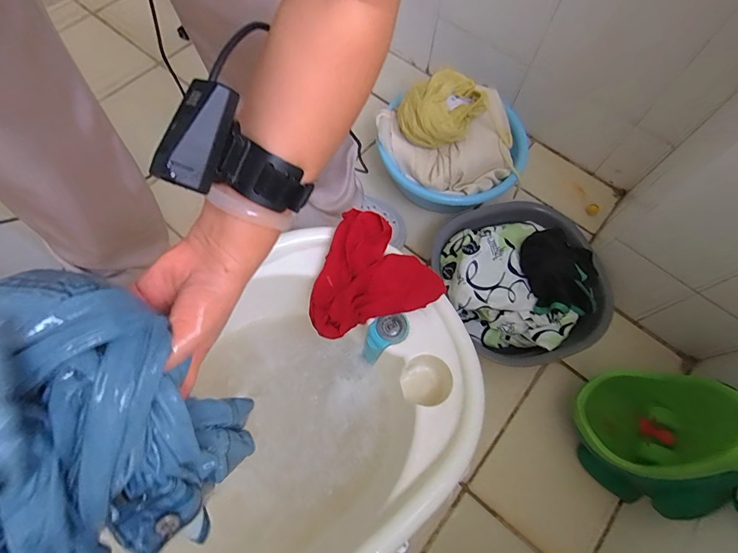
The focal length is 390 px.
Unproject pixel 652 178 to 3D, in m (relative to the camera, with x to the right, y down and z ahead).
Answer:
(0.616, -0.213, 0.848)

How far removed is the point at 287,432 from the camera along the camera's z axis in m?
0.630

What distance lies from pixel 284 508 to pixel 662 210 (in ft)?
3.092

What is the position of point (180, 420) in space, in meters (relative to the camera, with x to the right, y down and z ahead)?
(-0.132, 0.101, 0.273)

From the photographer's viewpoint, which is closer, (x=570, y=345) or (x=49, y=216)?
(x=49, y=216)

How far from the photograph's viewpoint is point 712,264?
0.755m

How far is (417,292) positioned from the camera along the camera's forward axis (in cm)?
54.5

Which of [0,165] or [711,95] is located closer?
[0,165]

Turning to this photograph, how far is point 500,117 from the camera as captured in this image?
77.1 cm

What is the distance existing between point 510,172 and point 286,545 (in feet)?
2.470

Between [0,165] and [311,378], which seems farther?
[311,378]

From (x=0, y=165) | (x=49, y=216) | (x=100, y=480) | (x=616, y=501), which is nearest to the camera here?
(x=100, y=480)

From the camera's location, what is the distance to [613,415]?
2.181 feet

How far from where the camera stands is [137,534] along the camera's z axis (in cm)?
28.5

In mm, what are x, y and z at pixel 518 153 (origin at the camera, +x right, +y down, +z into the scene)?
(311, -257, 812)

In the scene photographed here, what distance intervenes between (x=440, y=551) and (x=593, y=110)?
92.0cm

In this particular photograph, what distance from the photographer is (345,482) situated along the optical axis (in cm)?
59.3

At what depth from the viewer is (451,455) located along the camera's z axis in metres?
0.500

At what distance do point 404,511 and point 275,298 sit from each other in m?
0.374

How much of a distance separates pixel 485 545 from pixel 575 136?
856mm

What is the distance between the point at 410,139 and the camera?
0.773 meters

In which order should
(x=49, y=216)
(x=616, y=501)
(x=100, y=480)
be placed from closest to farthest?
1. (x=100, y=480)
2. (x=49, y=216)
3. (x=616, y=501)

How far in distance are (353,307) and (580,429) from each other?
0.436m
